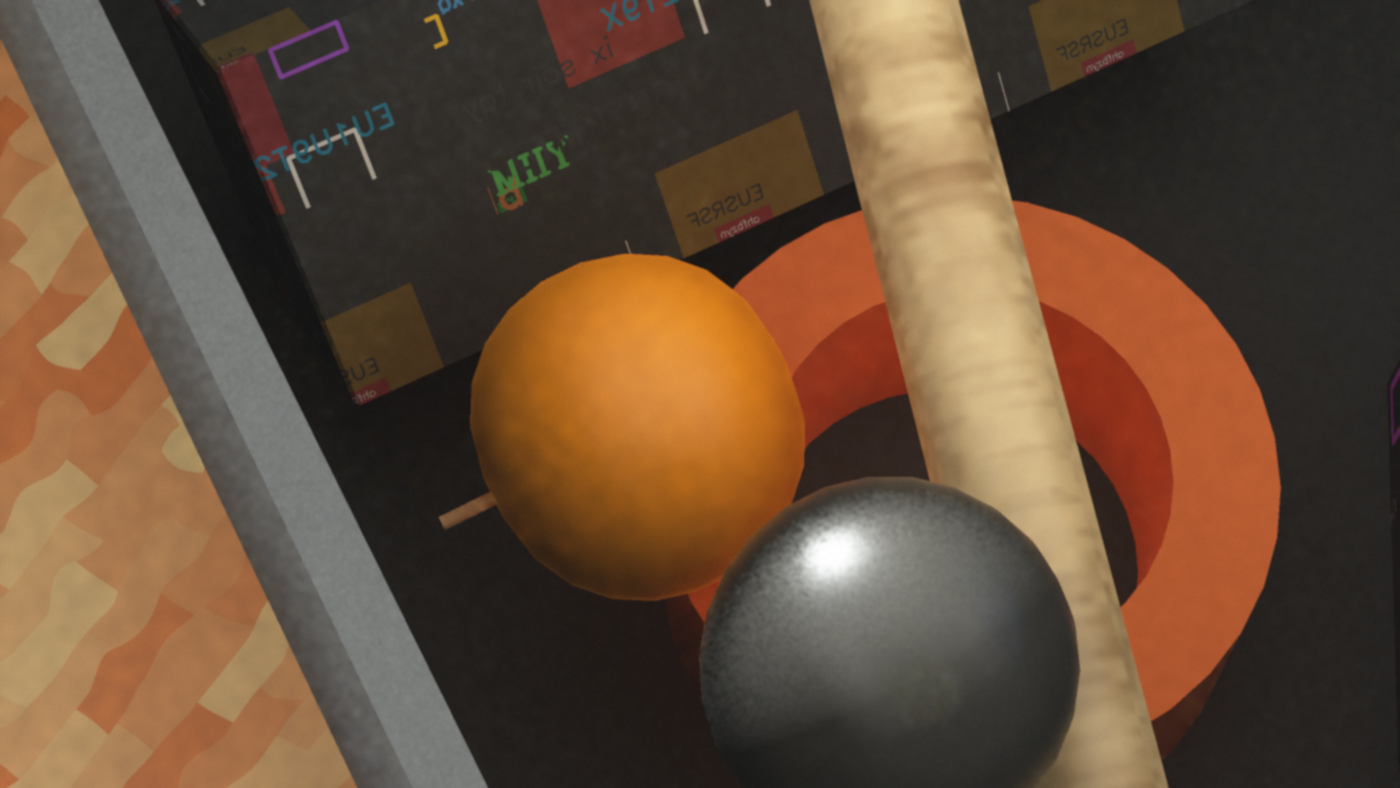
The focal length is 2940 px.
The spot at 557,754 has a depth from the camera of 57 centimeters.
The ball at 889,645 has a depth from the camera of 41 centimeters.
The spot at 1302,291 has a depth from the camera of 62 centimeters.
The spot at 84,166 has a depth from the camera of 49 centimeters.
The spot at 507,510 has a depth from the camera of 51 centimeters.
